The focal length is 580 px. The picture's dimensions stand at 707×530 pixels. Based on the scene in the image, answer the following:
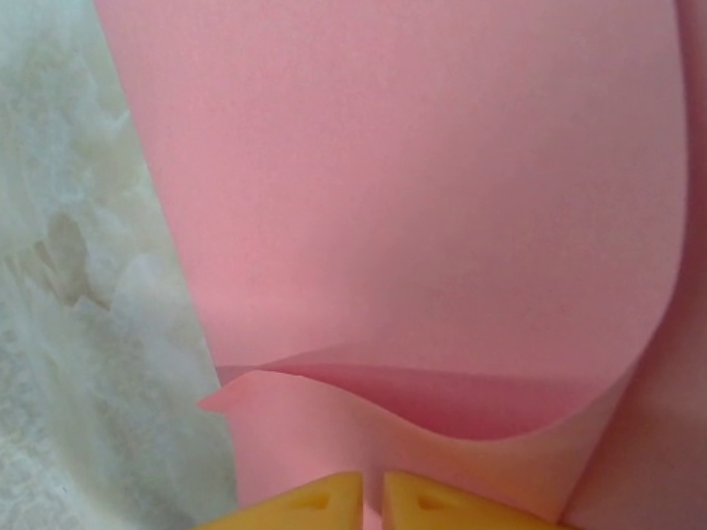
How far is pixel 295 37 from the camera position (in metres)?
0.080

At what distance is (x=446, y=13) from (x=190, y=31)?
50mm

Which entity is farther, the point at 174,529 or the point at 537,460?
the point at 174,529

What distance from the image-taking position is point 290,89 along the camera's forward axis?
83 millimetres

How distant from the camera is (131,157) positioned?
0.120 meters

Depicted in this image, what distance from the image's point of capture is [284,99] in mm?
84

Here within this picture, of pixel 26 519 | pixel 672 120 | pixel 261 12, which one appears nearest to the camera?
pixel 672 120

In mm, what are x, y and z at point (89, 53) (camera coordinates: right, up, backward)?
(-54, 44, -121)

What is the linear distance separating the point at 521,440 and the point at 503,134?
3.7 centimetres

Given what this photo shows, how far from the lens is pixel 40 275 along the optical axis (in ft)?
0.593

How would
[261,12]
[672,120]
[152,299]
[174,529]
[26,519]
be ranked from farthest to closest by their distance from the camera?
[26,519] → [174,529] → [152,299] → [261,12] → [672,120]

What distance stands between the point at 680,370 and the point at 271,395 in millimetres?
71

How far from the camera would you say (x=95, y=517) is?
0.215 meters

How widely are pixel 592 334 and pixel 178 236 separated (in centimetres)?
8.3

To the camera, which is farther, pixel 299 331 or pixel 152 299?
pixel 152 299

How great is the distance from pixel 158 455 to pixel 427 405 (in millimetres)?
103

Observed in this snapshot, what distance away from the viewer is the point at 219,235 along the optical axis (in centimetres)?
10.5

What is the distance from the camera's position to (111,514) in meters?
0.201

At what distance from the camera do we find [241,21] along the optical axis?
3.41 inches

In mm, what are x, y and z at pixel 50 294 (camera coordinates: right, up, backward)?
(-94, -9, -180)

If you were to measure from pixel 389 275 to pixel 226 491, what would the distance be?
0.082 meters

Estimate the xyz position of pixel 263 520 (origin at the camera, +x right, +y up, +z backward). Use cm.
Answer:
(-1.1, -3.3, -7.2)

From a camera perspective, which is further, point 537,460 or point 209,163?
point 209,163
